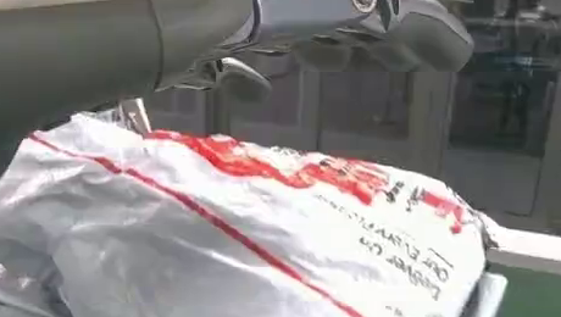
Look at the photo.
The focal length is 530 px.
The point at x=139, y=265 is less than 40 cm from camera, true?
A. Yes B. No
A
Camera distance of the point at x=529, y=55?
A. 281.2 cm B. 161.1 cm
A
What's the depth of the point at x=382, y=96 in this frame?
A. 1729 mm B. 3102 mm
B
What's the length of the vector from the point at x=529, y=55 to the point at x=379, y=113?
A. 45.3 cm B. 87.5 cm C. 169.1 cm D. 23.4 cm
B
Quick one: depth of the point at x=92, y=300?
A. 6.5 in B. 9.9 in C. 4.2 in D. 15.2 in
B
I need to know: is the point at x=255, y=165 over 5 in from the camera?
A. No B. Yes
B
